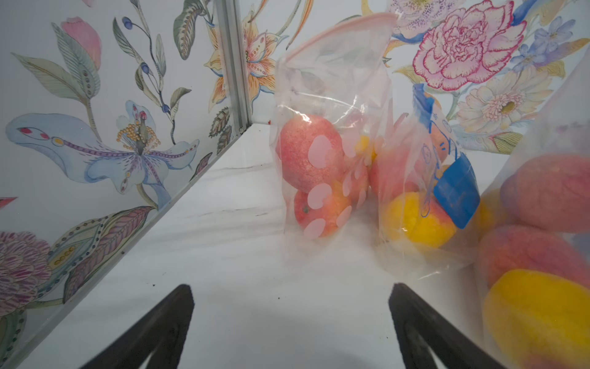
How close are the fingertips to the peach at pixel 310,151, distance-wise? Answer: Distance is 10.1 centimetres.
